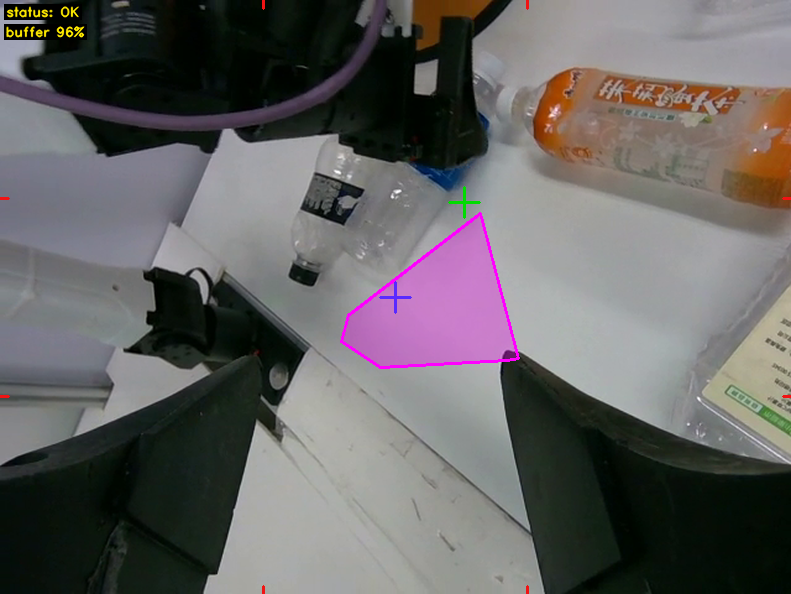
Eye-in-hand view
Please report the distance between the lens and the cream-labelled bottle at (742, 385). 23 centimetres
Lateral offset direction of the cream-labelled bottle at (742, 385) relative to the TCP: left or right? Right
